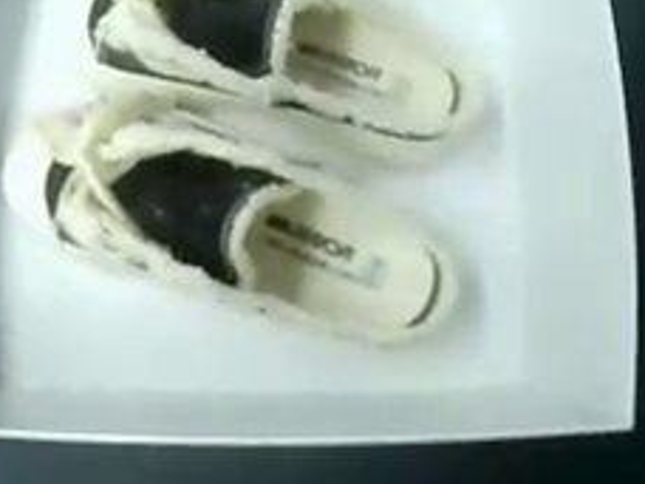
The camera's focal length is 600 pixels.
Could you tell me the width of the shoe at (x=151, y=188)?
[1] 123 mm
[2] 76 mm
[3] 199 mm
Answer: [2] 76 mm
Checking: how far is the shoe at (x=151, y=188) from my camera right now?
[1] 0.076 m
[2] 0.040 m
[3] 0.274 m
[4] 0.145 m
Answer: [3] 0.274 m
